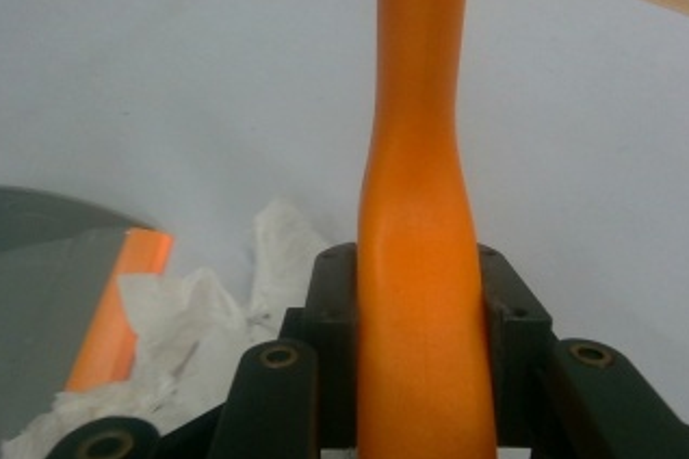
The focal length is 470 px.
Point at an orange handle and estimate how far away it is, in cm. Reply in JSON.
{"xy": [425, 416], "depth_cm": 7.4}
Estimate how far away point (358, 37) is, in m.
0.242
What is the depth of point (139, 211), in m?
0.202
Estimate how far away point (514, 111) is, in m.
0.207
